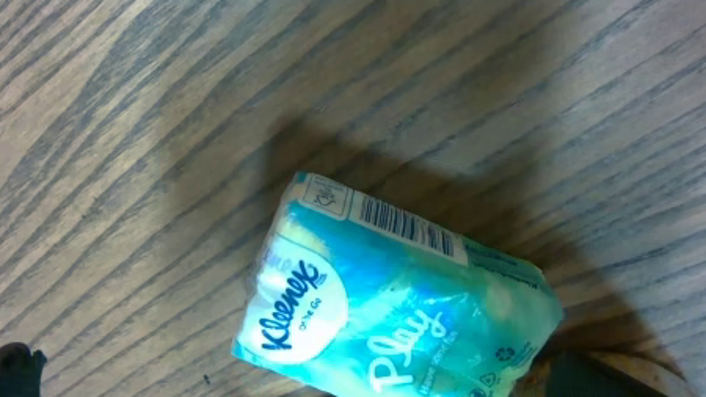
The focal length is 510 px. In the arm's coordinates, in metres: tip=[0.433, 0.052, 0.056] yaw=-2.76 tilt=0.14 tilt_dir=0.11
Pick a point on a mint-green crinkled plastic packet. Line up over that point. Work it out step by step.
Mint-green crinkled plastic packet: pixel (399, 316)
Spot straight below the gripper: (324, 274)
Gap right in the image ≈ 0.019 m
Gap up in the image ≈ -0.010 m
Image right, in the arm's axes = (cos(yaw), sin(yaw)) = (cos(-2.76), sin(-2.76)) = (-0.928, -0.372)
Image up, in the arm's axes = (-sin(yaw), cos(yaw)) = (0.372, -0.928)
Move = gap right × image right + gap up × image up = 0.019 × (-0.928, -0.372) + (-0.010) × (0.372, -0.928) = (-0.021, 0.002) m
Goal = tip + move = (0.433, 0.052) + (-0.021, 0.002) = (0.412, 0.054) m
Length of the move = √((-0.021)² + 0.002²) = 0.021 m
Lined up already (within 0.02 m)? 0.021 ≥ 0.02, so no
